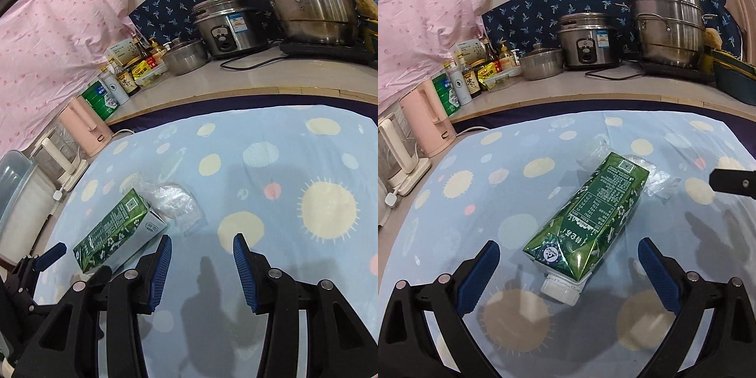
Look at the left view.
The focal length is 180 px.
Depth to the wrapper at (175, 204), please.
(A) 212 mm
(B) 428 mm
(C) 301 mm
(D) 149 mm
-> A
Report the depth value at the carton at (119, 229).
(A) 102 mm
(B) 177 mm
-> B
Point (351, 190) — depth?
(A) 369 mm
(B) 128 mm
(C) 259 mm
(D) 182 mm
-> B
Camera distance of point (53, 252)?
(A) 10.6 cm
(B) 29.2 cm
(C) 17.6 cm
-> C
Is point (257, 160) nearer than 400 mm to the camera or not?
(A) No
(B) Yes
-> B
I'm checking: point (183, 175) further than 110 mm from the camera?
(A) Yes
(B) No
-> A
